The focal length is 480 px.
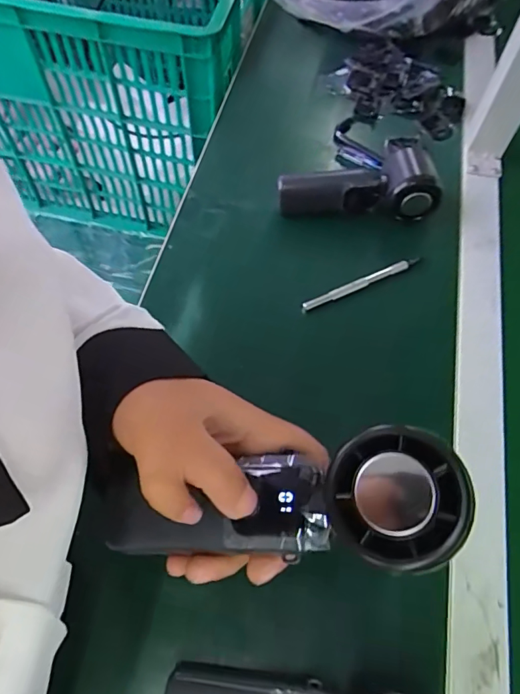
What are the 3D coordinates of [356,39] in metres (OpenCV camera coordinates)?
(0.135, -0.430, 0.673)

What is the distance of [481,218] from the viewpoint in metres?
0.521

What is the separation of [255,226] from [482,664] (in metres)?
0.421

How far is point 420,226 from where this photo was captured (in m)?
0.494

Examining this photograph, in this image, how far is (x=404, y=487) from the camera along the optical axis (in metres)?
0.182

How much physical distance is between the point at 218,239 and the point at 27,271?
350 millimetres

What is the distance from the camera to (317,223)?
510 millimetres

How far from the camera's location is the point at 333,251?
1.619ft

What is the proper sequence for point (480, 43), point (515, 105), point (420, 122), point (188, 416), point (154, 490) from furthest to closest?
point (480, 43)
point (420, 122)
point (515, 105)
point (188, 416)
point (154, 490)

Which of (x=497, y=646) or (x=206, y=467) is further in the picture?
(x=497, y=646)

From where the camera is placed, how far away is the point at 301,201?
50.8 cm

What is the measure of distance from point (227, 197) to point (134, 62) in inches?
11.70

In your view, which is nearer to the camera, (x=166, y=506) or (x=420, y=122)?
(x=166, y=506)

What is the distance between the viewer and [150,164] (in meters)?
0.808

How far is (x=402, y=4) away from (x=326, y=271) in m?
0.435

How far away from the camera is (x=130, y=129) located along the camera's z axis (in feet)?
2.533

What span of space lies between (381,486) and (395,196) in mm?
378

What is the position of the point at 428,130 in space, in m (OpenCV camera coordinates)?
(0.206, -0.264, 0.586)

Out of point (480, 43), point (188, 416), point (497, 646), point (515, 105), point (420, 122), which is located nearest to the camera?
point (188, 416)

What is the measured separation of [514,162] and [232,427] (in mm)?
510

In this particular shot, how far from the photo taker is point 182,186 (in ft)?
2.767

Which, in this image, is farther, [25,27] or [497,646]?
[25,27]

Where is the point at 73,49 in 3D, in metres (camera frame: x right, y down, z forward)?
(-0.255, -0.407, 0.659)
